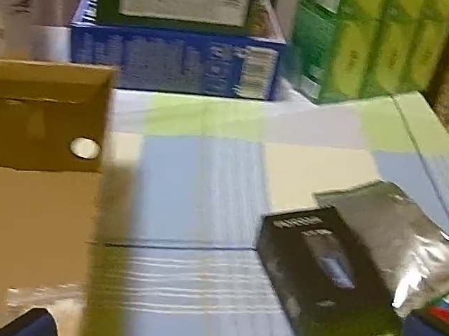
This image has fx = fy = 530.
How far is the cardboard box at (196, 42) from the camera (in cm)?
68.0
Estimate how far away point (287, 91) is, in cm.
74.6
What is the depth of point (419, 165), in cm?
66.3
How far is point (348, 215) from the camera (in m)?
0.52
